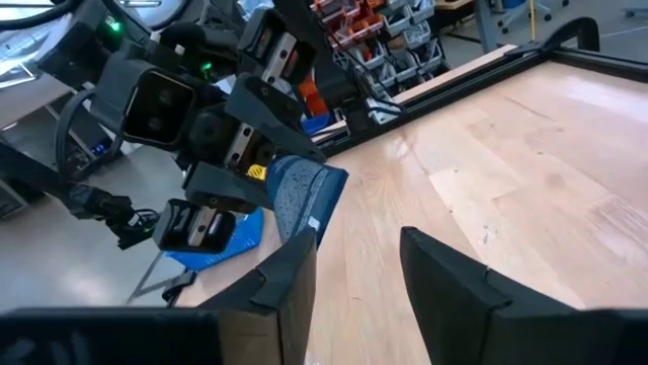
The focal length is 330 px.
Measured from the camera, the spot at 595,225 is 29.4 centimetres away.
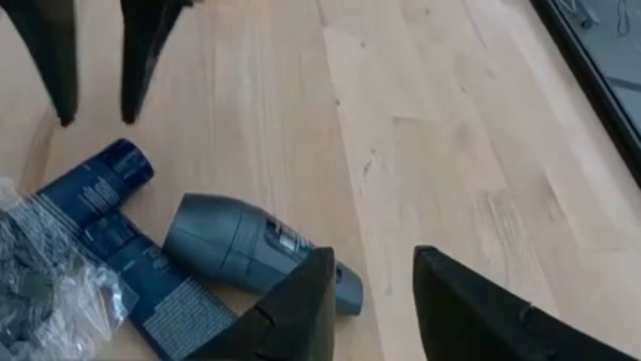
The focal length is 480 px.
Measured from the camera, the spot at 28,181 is 25.7 centimetres away.
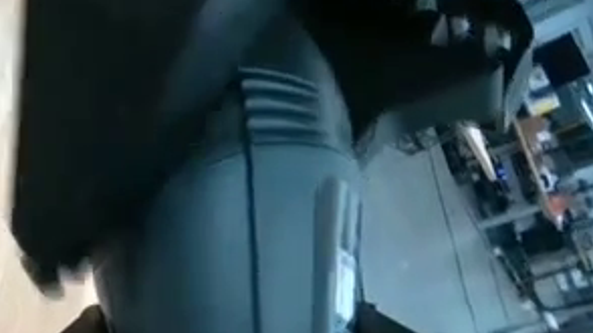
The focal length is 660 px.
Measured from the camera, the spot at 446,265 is 406.7 centimetres away.
